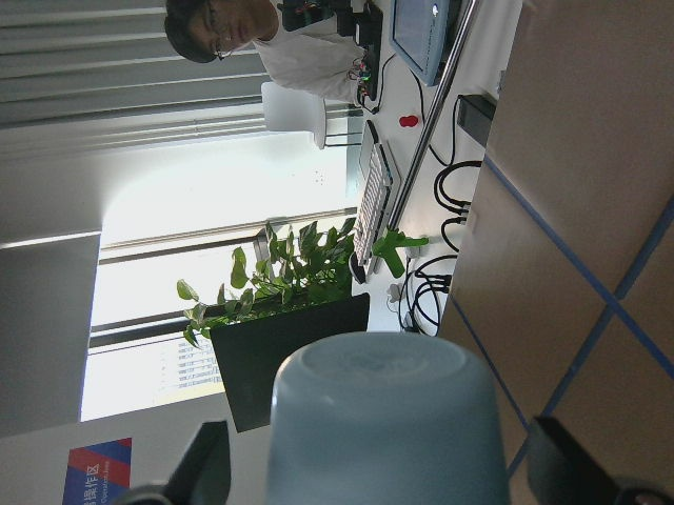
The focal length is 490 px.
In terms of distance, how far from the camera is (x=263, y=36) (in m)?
1.424

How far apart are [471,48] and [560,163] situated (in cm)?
33.7

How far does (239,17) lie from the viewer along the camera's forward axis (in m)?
1.355

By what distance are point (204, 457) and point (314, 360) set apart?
3.6cm

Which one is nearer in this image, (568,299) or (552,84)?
(552,84)

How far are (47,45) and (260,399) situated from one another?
2.869 meters

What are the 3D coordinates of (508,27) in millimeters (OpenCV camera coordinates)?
(214, -286, 621)

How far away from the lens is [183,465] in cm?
11.9

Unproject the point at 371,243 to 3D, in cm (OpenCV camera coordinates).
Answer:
(8.5, -2.4, 130.4)

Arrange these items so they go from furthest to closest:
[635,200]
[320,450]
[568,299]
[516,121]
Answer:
[516,121] > [568,299] > [635,200] > [320,450]

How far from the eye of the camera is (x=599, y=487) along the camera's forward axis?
0.110 metres

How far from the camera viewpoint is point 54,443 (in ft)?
7.906

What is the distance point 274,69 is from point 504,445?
1236 millimetres

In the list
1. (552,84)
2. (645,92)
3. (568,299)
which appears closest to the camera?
(645,92)

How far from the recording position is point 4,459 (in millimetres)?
2341

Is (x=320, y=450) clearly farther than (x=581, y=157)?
No

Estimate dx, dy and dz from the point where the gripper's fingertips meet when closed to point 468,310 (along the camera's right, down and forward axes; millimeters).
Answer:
(172, 26, 538)

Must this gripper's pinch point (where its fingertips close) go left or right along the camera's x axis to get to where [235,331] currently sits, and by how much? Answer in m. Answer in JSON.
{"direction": "left", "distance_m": 0.208}

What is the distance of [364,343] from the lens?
0.141 meters

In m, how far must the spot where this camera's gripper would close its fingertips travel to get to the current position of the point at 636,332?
0.335

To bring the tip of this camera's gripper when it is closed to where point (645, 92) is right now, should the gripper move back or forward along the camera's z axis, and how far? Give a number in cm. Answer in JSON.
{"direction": "forward", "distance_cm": 19.5}

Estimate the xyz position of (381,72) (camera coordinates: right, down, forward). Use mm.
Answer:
(95, -405, 1098)

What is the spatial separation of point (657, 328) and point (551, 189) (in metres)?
0.160

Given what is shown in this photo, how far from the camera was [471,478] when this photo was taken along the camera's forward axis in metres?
0.119

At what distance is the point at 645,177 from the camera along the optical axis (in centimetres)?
36.8

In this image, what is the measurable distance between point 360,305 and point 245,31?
2.895ft
